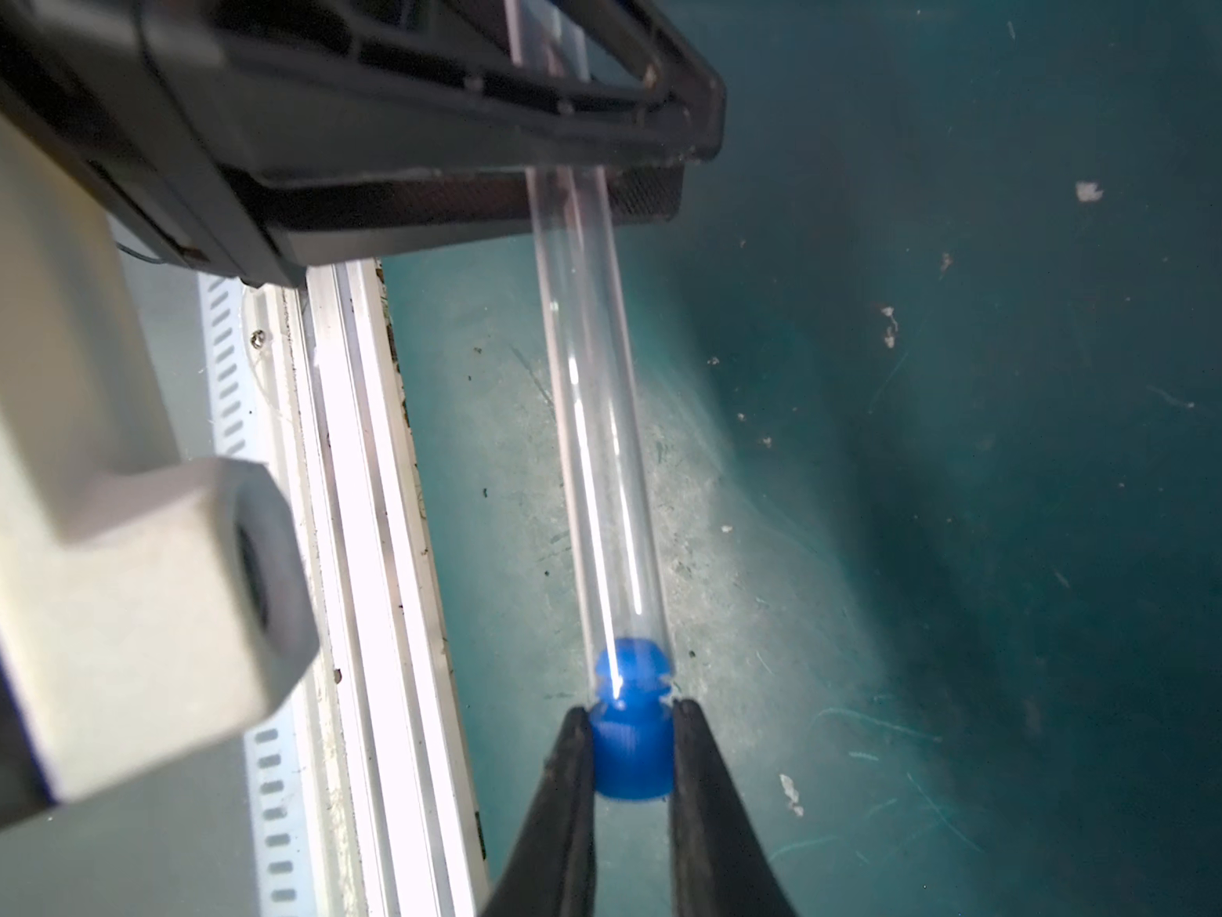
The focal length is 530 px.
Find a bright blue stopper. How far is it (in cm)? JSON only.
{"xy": [630, 749], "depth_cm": 8.6}
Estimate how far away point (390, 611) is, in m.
0.244
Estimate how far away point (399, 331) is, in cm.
25.8
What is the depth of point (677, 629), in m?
0.186
